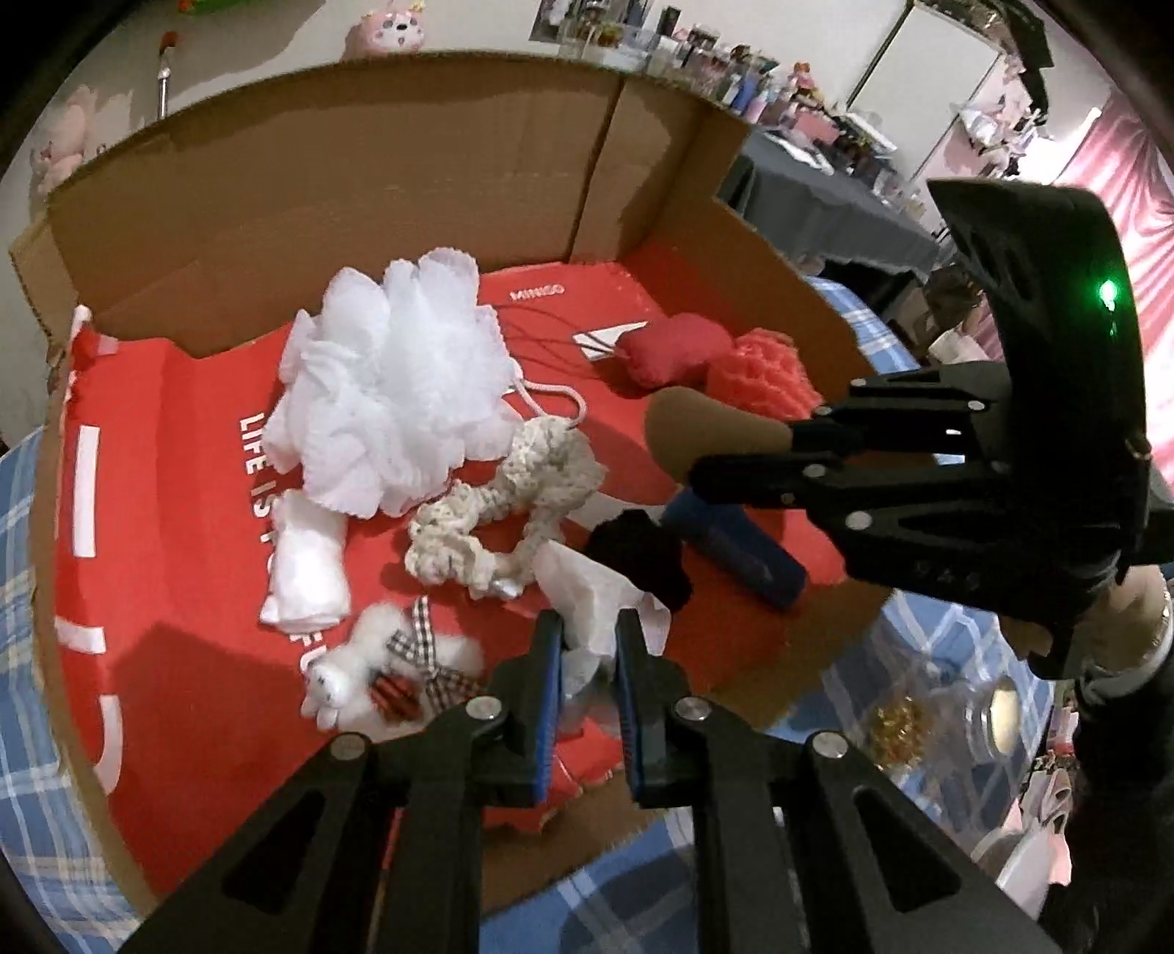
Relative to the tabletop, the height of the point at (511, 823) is 2 cm.
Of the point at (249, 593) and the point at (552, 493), the point at (552, 493) is higher.
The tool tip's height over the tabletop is 4 cm.
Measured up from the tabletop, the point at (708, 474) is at 5 cm.
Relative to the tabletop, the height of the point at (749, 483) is 6 cm.
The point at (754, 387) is 4 cm above the tabletop.
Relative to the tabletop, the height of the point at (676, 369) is 2 cm.
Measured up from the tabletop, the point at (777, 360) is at 6 cm.
